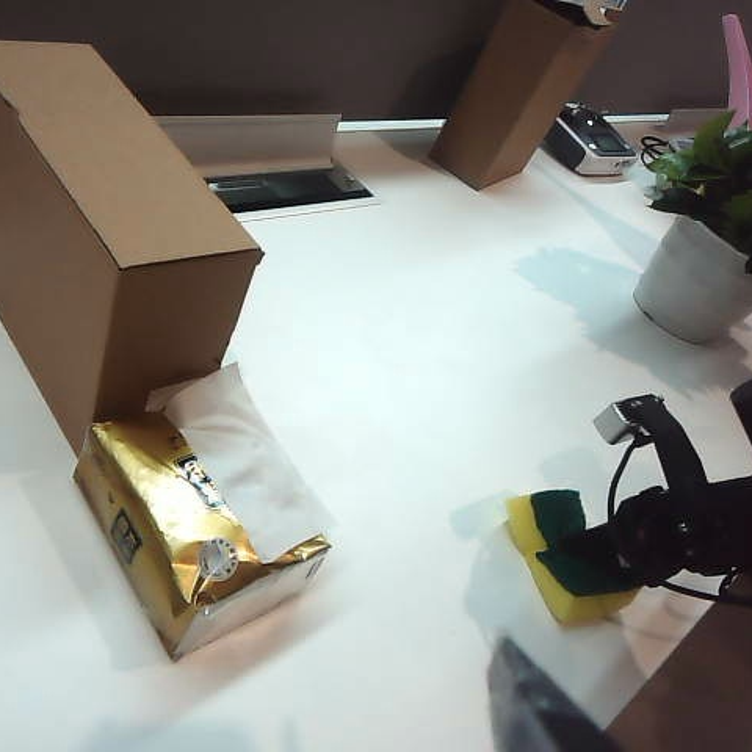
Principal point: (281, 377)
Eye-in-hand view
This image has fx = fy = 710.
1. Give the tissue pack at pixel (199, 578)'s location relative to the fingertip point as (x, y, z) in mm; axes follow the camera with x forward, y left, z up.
287, 35, -70
